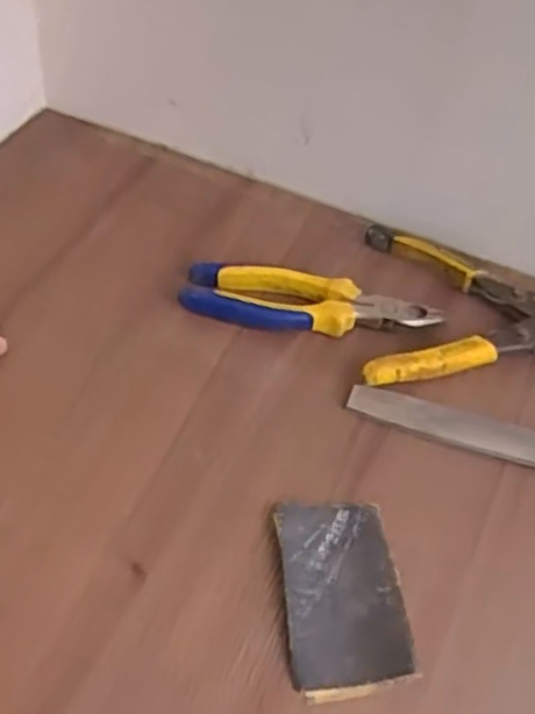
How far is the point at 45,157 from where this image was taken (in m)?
0.760

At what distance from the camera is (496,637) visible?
0.504 m

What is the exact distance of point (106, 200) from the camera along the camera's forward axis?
2.345 ft

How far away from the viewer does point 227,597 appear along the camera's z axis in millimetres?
497

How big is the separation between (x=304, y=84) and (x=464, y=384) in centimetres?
26.5

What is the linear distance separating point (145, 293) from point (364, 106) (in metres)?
0.226

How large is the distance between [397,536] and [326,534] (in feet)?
0.156

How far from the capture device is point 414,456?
56.8 cm

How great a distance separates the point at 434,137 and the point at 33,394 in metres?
0.370

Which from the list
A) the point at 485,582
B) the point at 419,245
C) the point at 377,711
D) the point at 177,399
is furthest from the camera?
the point at 419,245

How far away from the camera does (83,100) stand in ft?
2.602

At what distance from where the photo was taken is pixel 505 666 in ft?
1.626

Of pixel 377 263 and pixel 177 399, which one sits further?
pixel 377 263

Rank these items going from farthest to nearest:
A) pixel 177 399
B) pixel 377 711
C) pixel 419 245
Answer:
pixel 419 245
pixel 177 399
pixel 377 711

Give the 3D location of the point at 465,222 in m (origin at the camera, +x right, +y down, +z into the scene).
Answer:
(0.182, -0.123, 0.742)

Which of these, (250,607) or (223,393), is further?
(223,393)

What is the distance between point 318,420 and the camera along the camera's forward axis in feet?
1.900

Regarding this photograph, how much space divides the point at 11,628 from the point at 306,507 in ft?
0.614

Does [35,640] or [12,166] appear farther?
[12,166]

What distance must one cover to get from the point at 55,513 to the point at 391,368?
248 mm

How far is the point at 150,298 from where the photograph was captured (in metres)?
0.640

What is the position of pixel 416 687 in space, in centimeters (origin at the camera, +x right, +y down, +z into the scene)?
(8.5, 18.8, 47.7)

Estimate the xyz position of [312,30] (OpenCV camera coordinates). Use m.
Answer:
(0.031, -0.229, 0.562)
